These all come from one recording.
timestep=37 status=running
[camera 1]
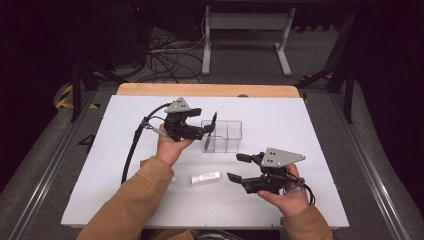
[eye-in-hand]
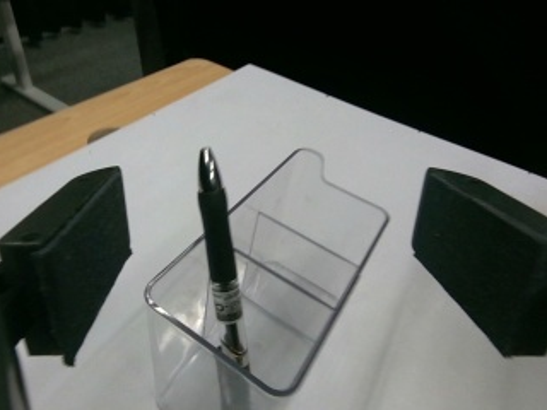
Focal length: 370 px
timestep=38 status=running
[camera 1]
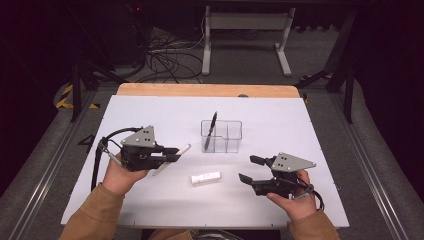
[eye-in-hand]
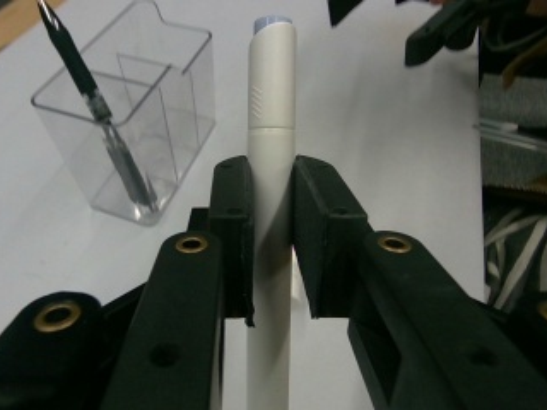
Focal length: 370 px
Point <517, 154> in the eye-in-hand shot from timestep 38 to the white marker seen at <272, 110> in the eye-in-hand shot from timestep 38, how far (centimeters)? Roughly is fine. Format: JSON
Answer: {"estimate_cm": 143}
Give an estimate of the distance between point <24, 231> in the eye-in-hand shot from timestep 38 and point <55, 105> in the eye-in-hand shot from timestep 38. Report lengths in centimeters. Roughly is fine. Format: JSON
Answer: {"estimate_cm": 11}
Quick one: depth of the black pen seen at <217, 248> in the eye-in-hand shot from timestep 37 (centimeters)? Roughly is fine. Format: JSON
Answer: {"estimate_cm": 14}
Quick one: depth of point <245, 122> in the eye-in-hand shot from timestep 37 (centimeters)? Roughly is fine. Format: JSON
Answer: {"estimate_cm": 42}
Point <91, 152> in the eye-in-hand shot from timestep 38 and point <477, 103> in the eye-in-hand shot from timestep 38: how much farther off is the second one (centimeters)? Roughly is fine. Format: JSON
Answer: {"estimate_cm": 16}
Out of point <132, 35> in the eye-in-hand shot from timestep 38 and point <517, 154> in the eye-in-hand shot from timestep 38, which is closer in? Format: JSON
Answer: {"estimate": "point <132, 35> in the eye-in-hand shot from timestep 38"}
